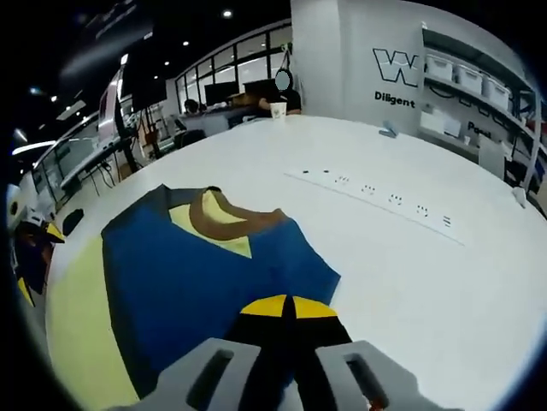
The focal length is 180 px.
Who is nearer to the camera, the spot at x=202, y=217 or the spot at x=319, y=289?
spot at x=319, y=289
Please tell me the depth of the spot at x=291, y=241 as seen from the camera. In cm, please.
16.3
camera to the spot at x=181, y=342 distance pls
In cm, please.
8.8
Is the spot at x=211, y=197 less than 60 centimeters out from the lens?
yep
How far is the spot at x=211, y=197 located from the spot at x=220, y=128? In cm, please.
204.9
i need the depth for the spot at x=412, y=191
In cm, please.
23.3
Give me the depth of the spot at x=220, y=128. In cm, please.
188.7
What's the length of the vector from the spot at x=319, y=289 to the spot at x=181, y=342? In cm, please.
11.1
